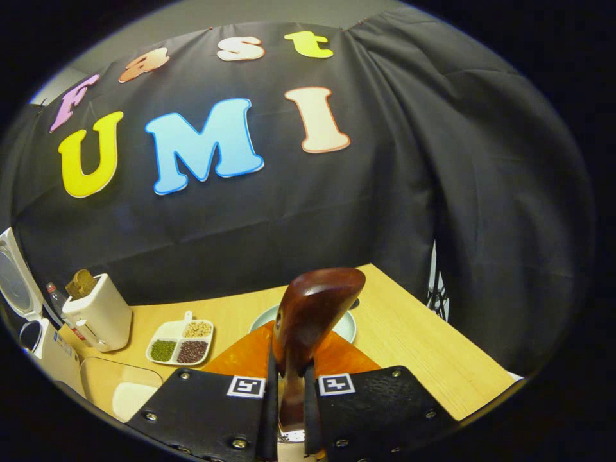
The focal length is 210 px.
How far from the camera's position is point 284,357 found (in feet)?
0.267

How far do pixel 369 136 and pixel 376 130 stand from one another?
0.045 m

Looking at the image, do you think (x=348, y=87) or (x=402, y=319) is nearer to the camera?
(x=402, y=319)

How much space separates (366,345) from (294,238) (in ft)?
1.371

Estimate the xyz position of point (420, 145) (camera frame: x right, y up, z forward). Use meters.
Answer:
(0.414, 0.346, 0.612)

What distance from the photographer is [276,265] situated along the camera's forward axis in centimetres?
64.1

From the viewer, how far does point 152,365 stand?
236 millimetres

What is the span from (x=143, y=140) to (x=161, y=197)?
24.3cm

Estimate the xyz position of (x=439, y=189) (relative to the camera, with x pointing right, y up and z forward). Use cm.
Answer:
(45.4, 16.0, 59.4)

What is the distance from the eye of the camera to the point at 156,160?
479 mm

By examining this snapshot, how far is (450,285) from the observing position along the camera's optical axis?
653 millimetres

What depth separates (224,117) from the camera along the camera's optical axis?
0.523 meters

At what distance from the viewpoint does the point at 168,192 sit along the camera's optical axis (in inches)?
20.15

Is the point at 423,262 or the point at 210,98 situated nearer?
the point at 210,98

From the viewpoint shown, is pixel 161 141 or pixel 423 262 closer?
pixel 161 141

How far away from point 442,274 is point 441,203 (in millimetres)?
331

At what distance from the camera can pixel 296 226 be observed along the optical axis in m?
0.634

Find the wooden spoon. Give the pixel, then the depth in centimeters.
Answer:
(313, 314), 7.1 centimeters
